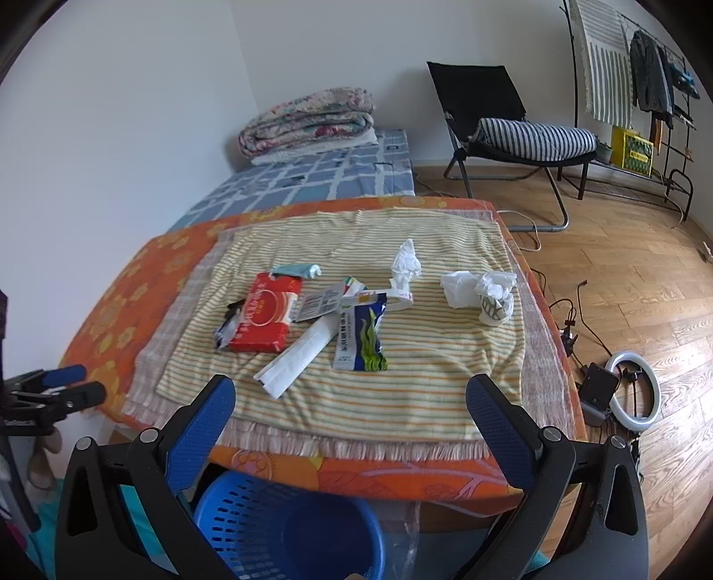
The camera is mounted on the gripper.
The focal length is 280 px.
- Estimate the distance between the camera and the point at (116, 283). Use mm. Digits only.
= 681
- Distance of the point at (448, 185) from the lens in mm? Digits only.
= 1428
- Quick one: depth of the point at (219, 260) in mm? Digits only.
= 563
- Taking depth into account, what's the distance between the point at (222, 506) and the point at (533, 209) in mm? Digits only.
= 1572
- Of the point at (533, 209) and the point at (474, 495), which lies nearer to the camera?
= point at (474, 495)
